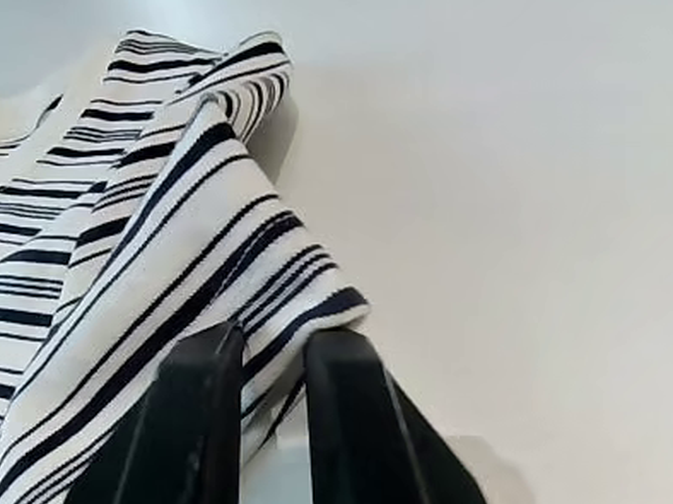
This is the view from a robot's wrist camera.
camera to the spot at (202, 376) distance pls
Answer in centimetres. No need to be exact. Reply in plain English.
Answer: Around 7 centimetres.
Estimate depth: the spot at (79, 320). Answer in centimetres. No need to be exact. Reply in plain English.
Answer: Depth: 12 centimetres.
camera to the spot at (81, 86) longer than camera to the spot at (427, 457)? Yes or no?
Answer: yes
Estimate the camera's range to the spot at (169, 76). Answer in centimetres. No need to be exact. Reply in plain English.
Answer: It's 20 centimetres away.
How far back from the lens is the spot at (94, 503) (centimetres)? No need to be exact. Reply in plain English.
Answer: Close to 6 centimetres.
Find the distance between the spot at (436, 445) and the camera. Answer in centimetres. No need to be exact. Reply in plain English.
Answer: Estimated at 7 centimetres.
Could you work out the distance between the spot at (79, 320) and the spot at (94, 503) (centimetres)? No need to be exact. Reply in plain English.
Answer: Around 7 centimetres.
